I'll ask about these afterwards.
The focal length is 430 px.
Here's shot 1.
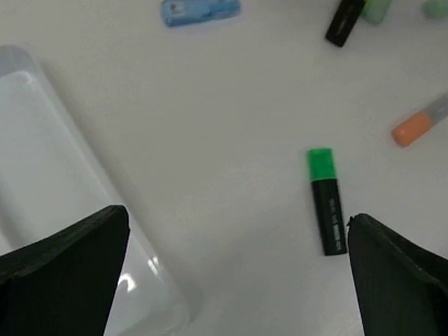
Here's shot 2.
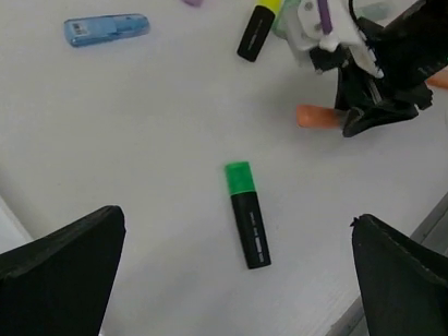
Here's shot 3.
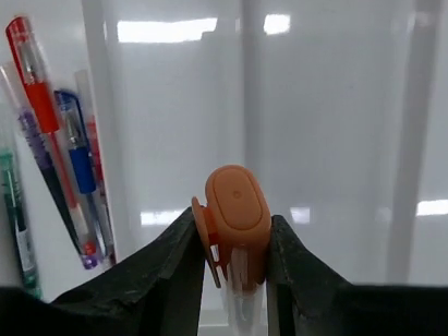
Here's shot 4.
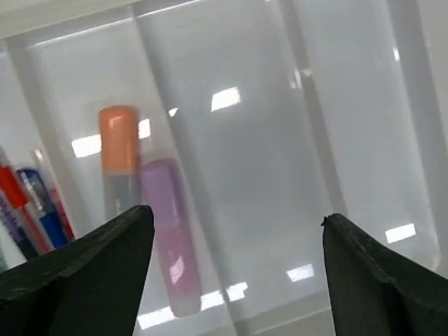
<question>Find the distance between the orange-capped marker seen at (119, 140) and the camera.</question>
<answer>29.7 cm</answer>
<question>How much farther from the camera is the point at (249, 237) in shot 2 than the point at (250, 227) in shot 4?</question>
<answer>7.4 cm</answer>
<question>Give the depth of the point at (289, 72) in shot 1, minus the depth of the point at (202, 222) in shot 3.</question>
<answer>32.1 cm</answer>
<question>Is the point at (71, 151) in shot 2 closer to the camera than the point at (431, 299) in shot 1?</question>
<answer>No</answer>
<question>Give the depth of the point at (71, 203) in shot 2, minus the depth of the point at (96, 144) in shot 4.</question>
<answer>6.4 cm</answer>
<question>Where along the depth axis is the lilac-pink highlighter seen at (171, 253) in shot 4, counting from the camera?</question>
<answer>32.3 cm</answer>
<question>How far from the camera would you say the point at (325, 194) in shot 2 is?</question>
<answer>46.2 cm</answer>
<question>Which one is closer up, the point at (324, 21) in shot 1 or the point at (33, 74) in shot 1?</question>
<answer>The point at (33, 74) in shot 1</answer>
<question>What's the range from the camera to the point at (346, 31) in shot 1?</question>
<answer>47.3 cm</answer>
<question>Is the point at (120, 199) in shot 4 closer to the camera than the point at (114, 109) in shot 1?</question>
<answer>Yes</answer>
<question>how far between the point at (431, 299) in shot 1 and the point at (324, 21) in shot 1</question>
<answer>45.8 cm</answer>
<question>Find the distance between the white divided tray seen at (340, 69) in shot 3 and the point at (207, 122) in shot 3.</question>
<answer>8.7 cm</answer>
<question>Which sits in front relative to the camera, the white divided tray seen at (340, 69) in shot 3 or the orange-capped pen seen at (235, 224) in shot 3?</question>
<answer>The orange-capped pen</answer>
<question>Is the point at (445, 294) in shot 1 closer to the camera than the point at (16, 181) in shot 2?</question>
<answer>Yes</answer>
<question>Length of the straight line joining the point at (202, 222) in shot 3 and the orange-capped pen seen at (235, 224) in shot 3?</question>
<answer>1.1 cm</answer>
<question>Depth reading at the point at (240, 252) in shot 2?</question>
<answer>40.9 cm</answer>
